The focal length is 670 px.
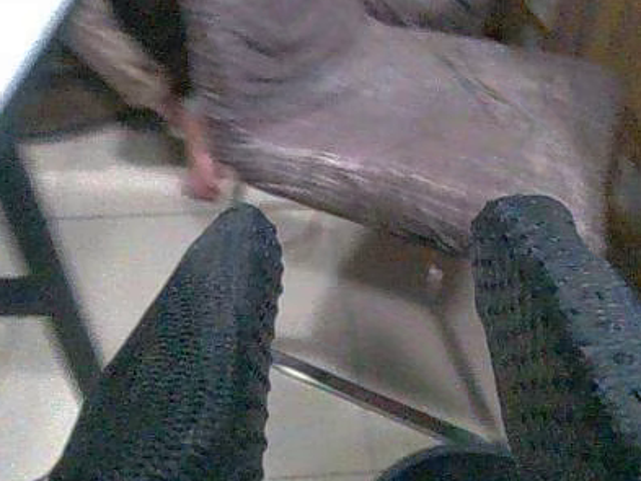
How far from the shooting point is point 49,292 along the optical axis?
0.488m

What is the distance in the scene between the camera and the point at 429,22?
1043 mm

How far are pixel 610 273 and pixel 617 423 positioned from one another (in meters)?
0.022

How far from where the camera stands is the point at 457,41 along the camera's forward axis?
0.912 metres

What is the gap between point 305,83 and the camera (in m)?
0.820

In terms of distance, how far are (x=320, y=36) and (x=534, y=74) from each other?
0.282 m

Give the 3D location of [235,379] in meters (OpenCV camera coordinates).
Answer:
(-0.008, 0.014, 0.067)

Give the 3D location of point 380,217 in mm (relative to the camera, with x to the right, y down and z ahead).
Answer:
(64, -24, 716)

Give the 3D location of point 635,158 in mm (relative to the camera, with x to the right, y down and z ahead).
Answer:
(476, -123, 1001)

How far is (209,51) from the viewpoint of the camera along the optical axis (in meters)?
0.684

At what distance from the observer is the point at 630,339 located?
67 millimetres

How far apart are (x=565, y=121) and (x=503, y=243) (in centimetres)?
75.2

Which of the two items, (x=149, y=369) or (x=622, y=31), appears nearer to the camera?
(x=149, y=369)

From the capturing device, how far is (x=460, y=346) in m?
1.050

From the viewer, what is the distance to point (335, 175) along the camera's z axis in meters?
0.721

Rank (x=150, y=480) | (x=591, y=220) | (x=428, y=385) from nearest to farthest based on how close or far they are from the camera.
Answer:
(x=150, y=480)
(x=591, y=220)
(x=428, y=385)

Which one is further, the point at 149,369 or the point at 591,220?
the point at 591,220

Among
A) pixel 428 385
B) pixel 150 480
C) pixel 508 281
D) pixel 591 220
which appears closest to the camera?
pixel 150 480

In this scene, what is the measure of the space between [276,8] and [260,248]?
0.722 metres

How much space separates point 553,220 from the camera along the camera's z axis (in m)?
0.089

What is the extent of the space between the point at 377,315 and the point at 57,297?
661 millimetres

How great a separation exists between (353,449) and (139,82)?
27.72 inches
